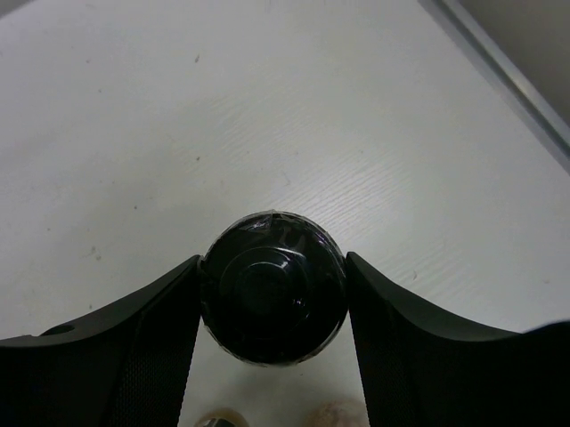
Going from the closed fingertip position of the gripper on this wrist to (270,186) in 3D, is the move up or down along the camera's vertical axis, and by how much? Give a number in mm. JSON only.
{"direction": "up", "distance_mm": 43}

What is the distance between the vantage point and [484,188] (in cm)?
26.3

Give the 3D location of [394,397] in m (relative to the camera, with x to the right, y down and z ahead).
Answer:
(0.026, 0.043, 0.082)

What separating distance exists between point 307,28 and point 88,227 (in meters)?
0.24

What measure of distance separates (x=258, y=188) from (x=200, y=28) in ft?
0.52

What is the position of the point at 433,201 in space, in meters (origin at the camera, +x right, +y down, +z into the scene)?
(0.110, -0.011, 0.262)

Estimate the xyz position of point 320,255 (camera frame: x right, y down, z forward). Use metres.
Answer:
(0.012, 0.014, 0.129)

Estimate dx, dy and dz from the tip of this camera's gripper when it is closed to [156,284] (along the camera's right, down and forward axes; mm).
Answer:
(-36, 2, -39)

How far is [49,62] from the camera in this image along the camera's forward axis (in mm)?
303

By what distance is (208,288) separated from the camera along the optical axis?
0.13m

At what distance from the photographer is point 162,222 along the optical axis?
0.27m

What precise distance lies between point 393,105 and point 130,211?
224 millimetres

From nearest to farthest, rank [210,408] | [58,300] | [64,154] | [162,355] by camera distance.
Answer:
[162,355] < [210,408] < [58,300] < [64,154]

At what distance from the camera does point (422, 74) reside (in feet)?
0.94

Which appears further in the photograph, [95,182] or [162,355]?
[95,182]

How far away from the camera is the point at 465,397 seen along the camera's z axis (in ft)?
0.18

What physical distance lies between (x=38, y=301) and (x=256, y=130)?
0.687 feet

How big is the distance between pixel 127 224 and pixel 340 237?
162mm

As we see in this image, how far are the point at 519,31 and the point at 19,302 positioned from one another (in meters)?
0.46

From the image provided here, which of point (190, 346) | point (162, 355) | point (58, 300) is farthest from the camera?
point (58, 300)

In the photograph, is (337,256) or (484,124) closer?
(337,256)

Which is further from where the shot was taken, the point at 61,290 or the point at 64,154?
the point at 64,154

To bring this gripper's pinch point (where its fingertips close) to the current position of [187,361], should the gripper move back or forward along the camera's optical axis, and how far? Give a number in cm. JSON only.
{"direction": "back", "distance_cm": 2.7}

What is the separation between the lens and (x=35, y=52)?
1.003 feet

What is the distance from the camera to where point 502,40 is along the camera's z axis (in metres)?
0.30

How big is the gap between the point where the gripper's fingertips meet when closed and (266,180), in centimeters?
13.2

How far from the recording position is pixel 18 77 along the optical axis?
11.84 inches
